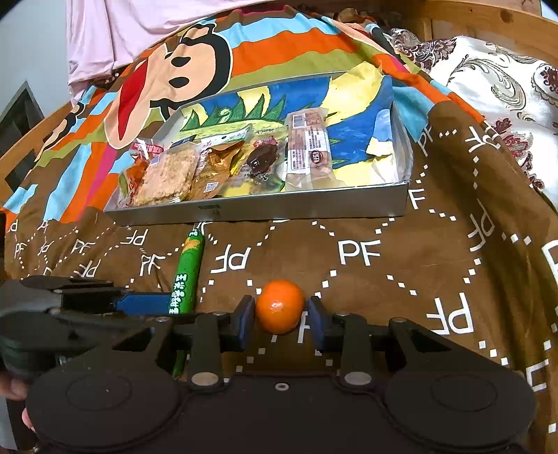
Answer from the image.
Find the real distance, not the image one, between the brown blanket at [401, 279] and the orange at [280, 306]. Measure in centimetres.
About 8 centimetres.
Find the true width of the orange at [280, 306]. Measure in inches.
1 inch wide.
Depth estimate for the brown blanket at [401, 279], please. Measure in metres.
It's roughly 0.16 metres from the lens.
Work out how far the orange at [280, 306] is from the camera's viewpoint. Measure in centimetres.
13 centimetres from the camera.
